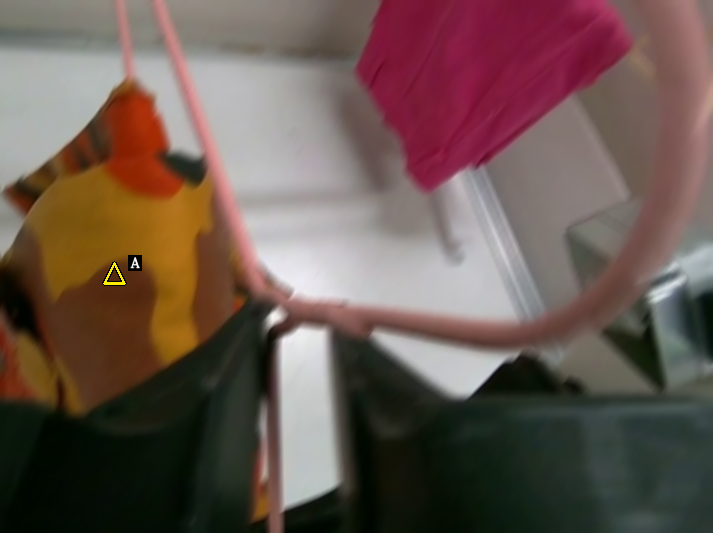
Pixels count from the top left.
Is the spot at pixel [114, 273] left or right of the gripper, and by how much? Should be 3.5 in to the left.
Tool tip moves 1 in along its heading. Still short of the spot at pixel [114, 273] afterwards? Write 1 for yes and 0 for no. 1
